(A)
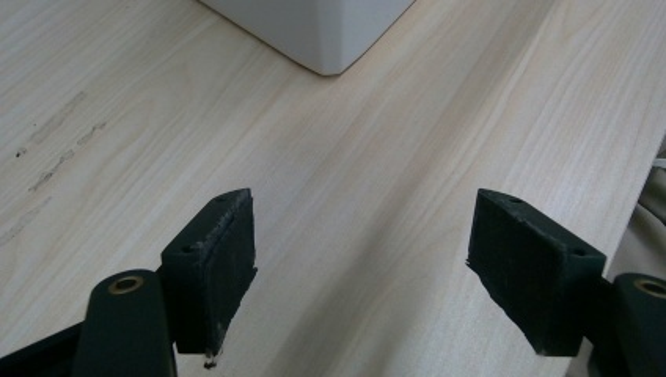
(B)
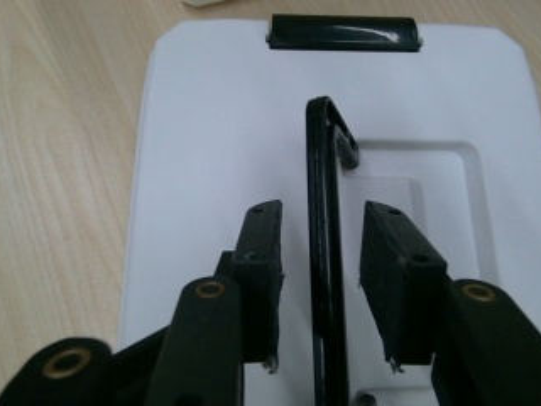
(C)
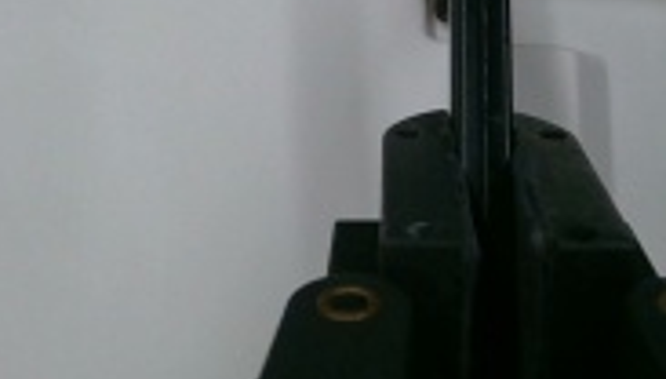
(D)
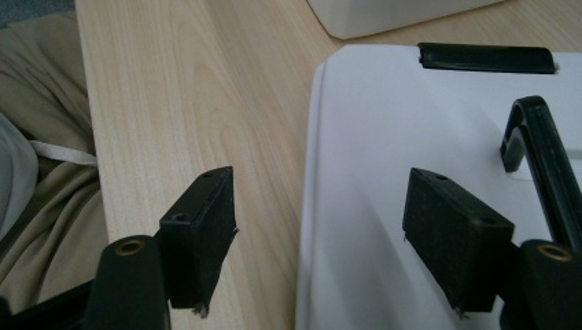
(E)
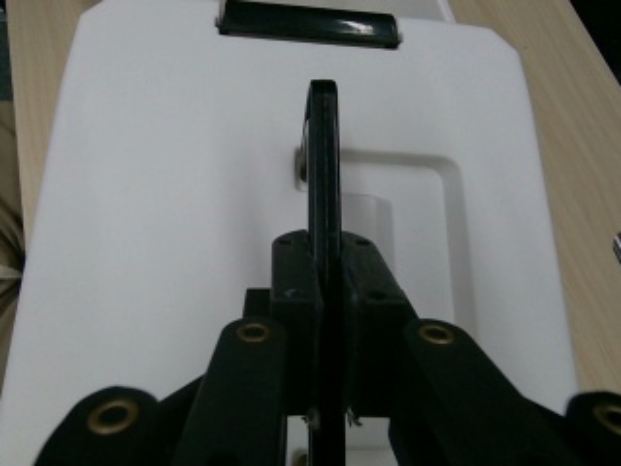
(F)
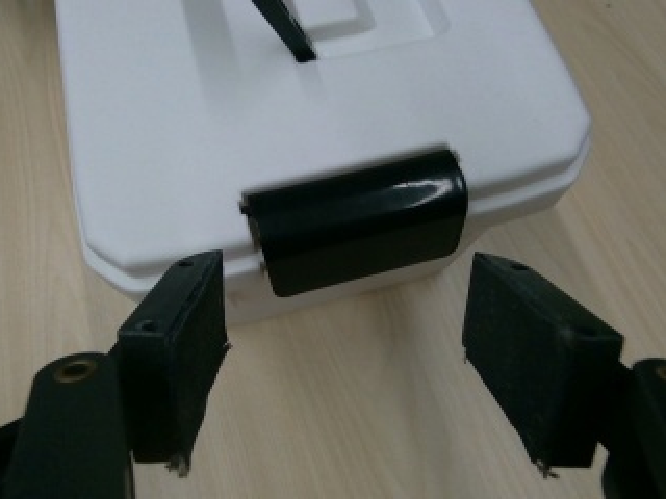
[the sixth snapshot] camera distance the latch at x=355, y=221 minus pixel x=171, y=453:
0.07 meters
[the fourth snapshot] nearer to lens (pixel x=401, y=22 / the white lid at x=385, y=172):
the white lid at x=385, y=172
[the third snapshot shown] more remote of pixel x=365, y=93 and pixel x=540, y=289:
pixel x=365, y=93
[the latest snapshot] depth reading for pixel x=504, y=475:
0.25 meters
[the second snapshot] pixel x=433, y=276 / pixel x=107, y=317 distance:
0.14 meters
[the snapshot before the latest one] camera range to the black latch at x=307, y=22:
0.15 meters
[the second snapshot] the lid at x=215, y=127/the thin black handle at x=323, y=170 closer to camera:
the thin black handle
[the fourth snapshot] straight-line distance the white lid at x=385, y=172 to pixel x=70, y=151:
0.28 meters
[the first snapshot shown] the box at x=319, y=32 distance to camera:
0.16 meters
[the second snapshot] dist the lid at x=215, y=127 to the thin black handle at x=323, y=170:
0.07 meters
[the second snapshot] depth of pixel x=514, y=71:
0.16 meters
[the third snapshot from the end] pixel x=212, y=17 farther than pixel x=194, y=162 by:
0.05 meters
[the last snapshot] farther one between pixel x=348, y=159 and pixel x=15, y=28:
pixel x=15, y=28
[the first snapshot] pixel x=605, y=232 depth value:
0.17 meters
